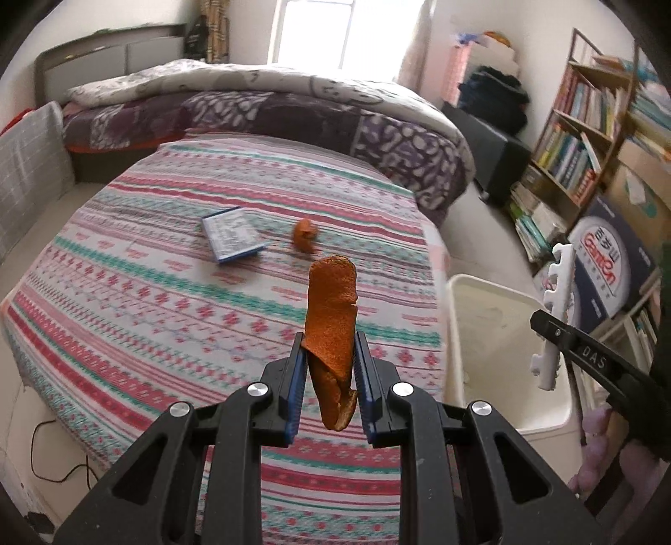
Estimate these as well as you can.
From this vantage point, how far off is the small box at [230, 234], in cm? around 28.7 centimeters
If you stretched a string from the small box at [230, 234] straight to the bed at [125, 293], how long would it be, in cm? around 14.8 centimeters
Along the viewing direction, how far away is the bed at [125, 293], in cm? around 22.5 centimeters
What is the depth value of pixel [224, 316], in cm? around 23.6 centimeters
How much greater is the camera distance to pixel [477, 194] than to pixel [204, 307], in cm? around 100.3 centimeters
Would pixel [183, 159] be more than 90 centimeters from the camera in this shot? nope
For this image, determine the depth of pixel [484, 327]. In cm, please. around 39.5 centimeters
